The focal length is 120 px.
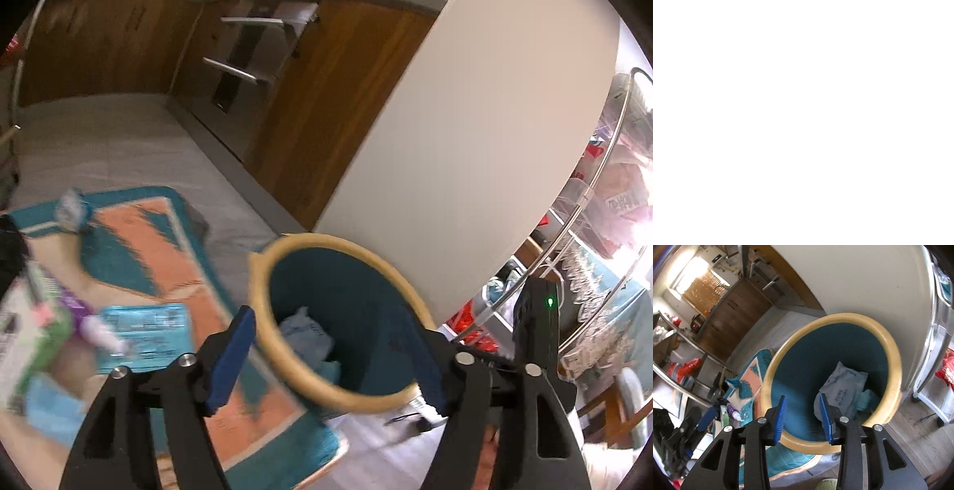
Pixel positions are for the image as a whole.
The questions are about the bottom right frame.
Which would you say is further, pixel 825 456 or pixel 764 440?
pixel 825 456

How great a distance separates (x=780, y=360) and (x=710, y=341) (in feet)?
5.829

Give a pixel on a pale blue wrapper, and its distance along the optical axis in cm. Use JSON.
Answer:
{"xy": [867, 397], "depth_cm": 26.7}

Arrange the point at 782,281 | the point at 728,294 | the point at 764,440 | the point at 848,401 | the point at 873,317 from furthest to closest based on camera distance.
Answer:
the point at 728,294, the point at 782,281, the point at 848,401, the point at 873,317, the point at 764,440

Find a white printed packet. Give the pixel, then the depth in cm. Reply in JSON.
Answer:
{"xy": [843, 388], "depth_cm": 31.7}

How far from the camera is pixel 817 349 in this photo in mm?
292

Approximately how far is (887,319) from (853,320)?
67 mm

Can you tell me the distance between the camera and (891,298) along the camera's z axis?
4.36 inches

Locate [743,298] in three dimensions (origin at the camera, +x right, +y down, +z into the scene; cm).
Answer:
(-85.0, -100.3, 125.7)

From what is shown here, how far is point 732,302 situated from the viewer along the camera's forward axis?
1.199 meters

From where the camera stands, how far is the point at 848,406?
0.983 feet

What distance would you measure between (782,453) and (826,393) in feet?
0.716

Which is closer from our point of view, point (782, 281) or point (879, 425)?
point (879, 425)

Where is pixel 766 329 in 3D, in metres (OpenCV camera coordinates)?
(-0.459, -0.499, 1.321)

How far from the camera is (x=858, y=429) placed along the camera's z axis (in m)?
0.063

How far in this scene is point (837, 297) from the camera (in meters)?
0.228

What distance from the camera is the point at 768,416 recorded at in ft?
0.279

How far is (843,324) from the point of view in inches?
8.33

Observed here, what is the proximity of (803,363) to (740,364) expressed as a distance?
125.3cm
